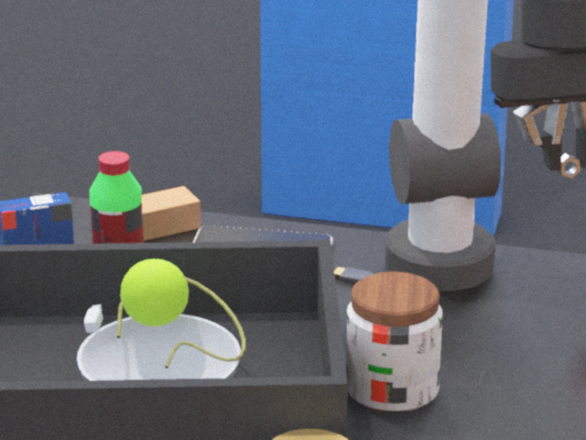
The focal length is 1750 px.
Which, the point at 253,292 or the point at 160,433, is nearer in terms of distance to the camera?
the point at 160,433

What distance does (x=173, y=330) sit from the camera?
5.266 feet

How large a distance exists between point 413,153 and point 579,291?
0.737 ft

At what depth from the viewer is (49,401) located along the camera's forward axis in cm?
144.3

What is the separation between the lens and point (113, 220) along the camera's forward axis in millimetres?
1745

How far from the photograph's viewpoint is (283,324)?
1677 millimetres

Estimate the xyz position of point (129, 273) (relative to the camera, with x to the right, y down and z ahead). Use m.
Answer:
(-0.147, 0.048, 1.569)

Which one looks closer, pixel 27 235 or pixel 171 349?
pixel 171 349

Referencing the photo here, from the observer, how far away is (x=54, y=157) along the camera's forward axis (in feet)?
11.451

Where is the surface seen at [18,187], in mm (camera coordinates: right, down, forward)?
(-529, -63, 3364)

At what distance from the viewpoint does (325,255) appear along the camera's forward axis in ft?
5.412

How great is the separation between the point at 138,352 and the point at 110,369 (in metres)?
0.036

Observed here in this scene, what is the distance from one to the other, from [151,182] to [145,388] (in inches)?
77.19

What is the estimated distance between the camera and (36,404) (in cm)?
144.4

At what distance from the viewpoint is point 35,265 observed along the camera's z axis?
5.461 ft

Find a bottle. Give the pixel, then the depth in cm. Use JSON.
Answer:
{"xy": [115, 203], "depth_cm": 173.7}

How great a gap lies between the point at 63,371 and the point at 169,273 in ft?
0.459

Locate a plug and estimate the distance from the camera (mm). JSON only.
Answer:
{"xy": [93, 319], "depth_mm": 1575}

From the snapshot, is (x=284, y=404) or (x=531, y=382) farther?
(x=531, y=382)
